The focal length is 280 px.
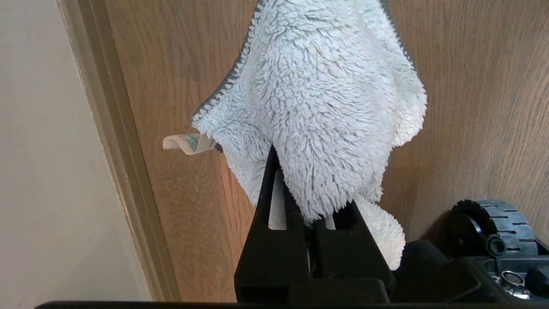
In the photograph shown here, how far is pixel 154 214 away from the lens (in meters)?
0.539

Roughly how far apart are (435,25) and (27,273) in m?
0.597

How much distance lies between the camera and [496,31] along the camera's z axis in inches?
15.96

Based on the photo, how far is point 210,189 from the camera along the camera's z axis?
0.530 m

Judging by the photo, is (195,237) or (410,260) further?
(195,237)

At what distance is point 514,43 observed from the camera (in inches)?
16.20

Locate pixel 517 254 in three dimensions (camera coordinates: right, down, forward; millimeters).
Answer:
(354, 137, 403)

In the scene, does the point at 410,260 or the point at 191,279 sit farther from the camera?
the point at 191,279

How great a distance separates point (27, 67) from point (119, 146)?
0.528 feet

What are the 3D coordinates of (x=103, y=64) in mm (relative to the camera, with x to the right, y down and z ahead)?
(-241, -137, 399)

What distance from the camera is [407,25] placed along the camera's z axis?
406mm

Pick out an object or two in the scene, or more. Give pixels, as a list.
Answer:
- cloth [326, 98]

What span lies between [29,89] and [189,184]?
0.912ft

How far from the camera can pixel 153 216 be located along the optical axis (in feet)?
1.757

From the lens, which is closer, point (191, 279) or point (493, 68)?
point (493, 68)

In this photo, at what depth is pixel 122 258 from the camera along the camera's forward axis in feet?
1.525

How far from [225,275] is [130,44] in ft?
1.595

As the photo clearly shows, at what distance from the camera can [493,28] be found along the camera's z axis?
0.404 m
